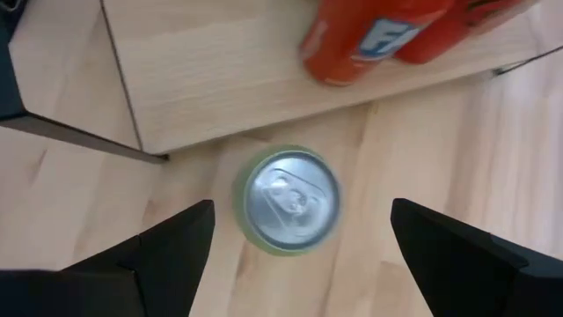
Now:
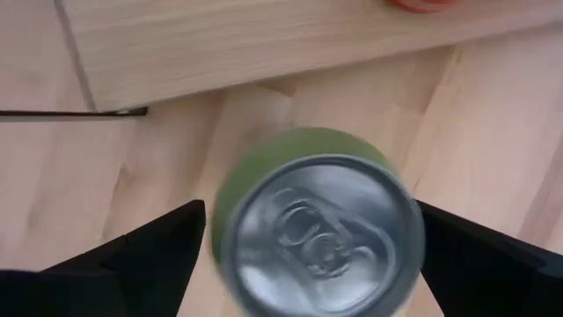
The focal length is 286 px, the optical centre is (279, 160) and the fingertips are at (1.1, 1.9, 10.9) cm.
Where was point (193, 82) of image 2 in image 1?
[208, 133]
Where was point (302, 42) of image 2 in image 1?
[273, 106]
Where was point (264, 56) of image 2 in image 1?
[251, 115]
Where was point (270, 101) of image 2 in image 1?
[255, 146]
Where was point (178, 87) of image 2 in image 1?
[198, 137]
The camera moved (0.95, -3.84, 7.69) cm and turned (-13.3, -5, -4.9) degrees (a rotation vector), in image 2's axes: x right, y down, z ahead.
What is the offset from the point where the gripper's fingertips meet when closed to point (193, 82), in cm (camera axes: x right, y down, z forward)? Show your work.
Same point in image 1: (208, 133)
Lens distortion: small
Without the rotation = (208, 133) rotated by (13.3, 5, 4.9) degrees = (237, 59)
Parallax in x = 237 − 193 = 44 px
Pixels from centre = 237 − 279 = -42 px
Depth = (focal length × move right − pixels from centre × move ahead) ÷ parallax = (286 × 0.95 − (-42) × 7.69) ÷ 44 = (271.7 − (-322.98)) ÷ 44 = 594.68 ÷ 44 = 13.5 cm
Right of the camera = (x − centre x) × depth ÷ focal length = (193 − 279) × 13.5 ÷ 286 = -4.1 cm
Down from the camera = (y − centre y) × depth ÷ focal length = (82 − 160) × 13.5 ÷ 286 = -3.7 cm
From the fingertips = (right, down, depth) − fingertips = (-4.1, -3.7, 13.5) − (1.1, 1.9, 10.9) = (-5.2, -5.6, 2.6) cm
Between the fingers? no
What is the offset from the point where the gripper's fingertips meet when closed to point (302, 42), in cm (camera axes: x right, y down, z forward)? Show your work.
Same point in image 1: (273, 106)
Lens distortion: small
Without the rotation = (273, 106) rotated by (13.3, 5, 4.9) degrees = (307, 33)
Parallax in y = 33 − 42 = -9 px, too small to triangulate
Depth ≈ 14.4 cm
Right of the camera = (x − centre x) × depth ÷ focal length = (302 − 279) × 14.4 ÷ 286 = 1.2 cm
Down from the camera = (y − centre y) × depth ÷ focal length = (42 − 160) × 14.4 ÷ 286 = -5.9 cm
From the fingertips = (right, down, depth) − fingertips = (1.2, -5.9, 14.4) − (1.1, 1.9, 10.9) = (0.1, -7.8, 3.5) cm
Between the fingers? no
